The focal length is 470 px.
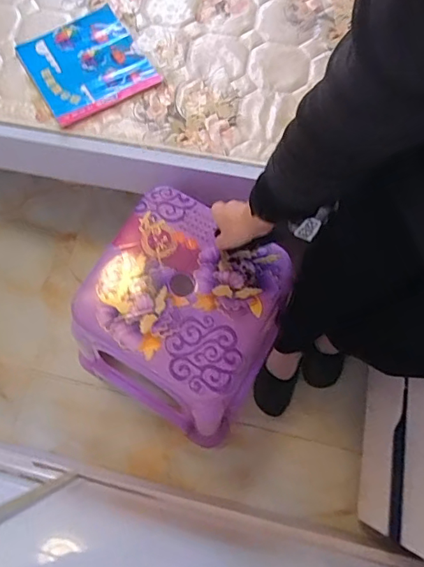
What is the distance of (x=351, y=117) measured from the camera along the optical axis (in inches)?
14.16

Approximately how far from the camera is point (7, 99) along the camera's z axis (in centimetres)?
83.8

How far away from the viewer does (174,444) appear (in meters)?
1.095

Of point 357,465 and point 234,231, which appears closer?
point 234,231

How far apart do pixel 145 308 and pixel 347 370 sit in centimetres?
58.7

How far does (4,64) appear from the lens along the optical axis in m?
0.863

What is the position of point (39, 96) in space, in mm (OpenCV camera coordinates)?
(-334, -363, 842)

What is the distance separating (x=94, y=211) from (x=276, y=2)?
0.640 meters

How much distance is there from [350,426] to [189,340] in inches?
22.07

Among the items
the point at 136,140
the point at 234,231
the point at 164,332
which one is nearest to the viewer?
the point at 234,231

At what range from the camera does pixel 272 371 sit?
1.079 metres

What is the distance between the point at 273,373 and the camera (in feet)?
3.543

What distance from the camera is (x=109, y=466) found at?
1.047 meters

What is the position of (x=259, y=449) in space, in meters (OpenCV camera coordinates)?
(0.099, 0.353, 1.092)

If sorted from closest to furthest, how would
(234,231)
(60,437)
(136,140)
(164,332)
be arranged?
1. (234,231)
2. (164,332)
3. (136,140)
4. (60,437)

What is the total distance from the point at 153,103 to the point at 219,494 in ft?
2.684

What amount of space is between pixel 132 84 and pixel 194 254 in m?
0.391

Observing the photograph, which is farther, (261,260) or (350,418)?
(350,418)

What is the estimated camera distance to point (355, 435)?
3.576 feet

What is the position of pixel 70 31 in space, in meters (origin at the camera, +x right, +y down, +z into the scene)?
(-0.291, -0.519, 0.884)

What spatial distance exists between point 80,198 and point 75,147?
353mm

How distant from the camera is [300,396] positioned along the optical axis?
110.3cm
